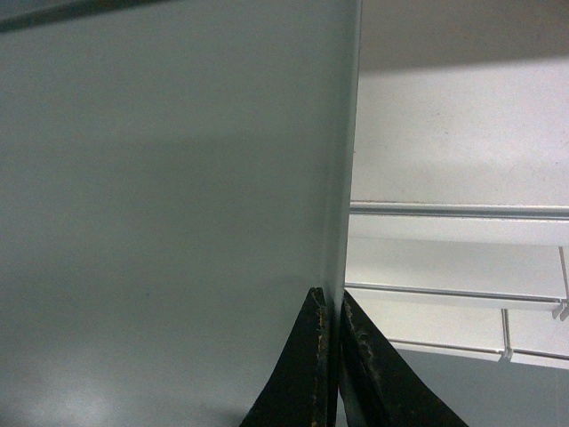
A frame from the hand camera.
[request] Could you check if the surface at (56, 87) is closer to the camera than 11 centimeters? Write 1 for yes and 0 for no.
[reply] 0
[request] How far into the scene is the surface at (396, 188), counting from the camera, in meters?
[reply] About 0.274 meters.
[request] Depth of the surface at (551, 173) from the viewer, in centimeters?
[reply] About 25.0 centimeters.
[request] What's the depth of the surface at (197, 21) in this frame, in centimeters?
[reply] About 16.2 centimeters.
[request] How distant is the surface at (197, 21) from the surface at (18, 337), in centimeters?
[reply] About 15.1 centimeters.
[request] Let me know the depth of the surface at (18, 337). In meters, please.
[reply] About 0.133 meters.
